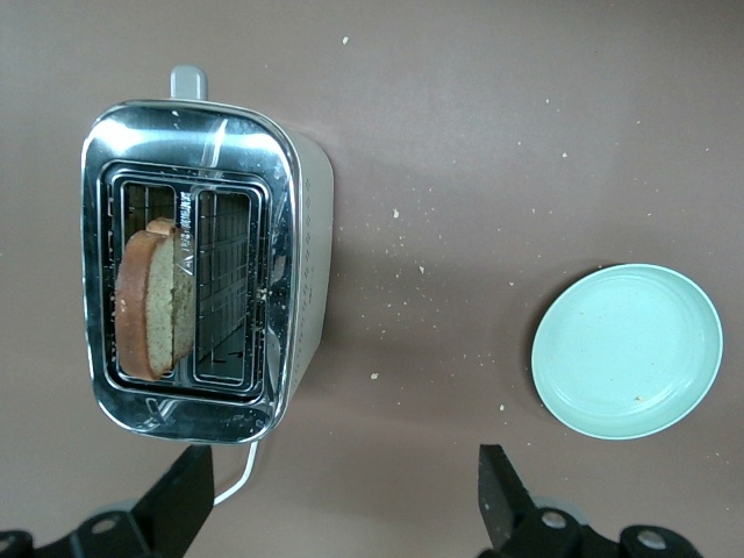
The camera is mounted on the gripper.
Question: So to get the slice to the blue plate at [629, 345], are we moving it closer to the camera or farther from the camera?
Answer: Farther.

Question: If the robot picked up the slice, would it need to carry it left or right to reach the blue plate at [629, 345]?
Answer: Right.

